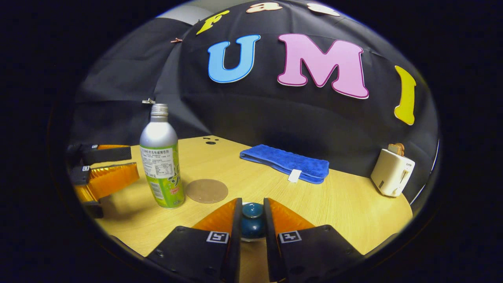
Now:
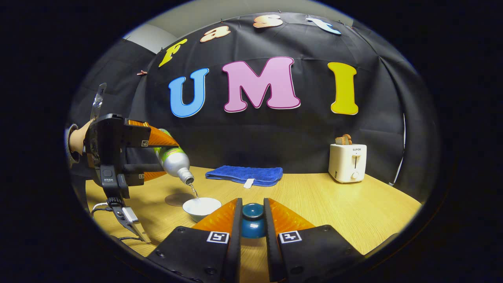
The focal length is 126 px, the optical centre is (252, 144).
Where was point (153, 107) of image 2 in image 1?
[186, 71]
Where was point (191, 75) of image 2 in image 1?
[238, 40]
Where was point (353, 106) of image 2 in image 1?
[411, 116]
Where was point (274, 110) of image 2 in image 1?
[338, 94]
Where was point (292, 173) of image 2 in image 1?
[336, 171]
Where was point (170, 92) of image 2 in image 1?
[210, 56]
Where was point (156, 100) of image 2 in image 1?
[191, 64]
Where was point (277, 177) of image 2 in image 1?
[326, 173]
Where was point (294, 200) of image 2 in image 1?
[345, 208]
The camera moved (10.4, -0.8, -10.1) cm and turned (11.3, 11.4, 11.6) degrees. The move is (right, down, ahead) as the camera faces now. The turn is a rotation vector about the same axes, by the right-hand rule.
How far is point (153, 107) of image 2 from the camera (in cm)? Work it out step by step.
In image 1: (186, 71)
Lens distortion: too large to triangulate
Depth by eye ~ 85.4 cm
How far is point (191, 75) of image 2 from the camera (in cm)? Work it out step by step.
In image 1: (238, 40)
Lens distortion: too large to triangulate
Depth by eye ~ 68.9 cm
